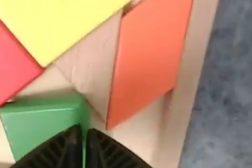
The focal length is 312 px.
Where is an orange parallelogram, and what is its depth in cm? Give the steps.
Location: (149, 51)
Endpoints: (119, 38), (182, 51)
Apparent size = √((182 - 119)² + (51 - 38)²) = 64 px
Physical size ≈ 2.6 cm
Distance from the camera = focal length × physical size / apparent size = 312 × 2.6 / 64 = 12.7 cm
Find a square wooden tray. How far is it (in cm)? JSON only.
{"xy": [210, 24], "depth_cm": 12.3}
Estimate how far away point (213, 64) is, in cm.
13.4
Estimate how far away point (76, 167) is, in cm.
11.5
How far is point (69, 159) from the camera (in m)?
0.11
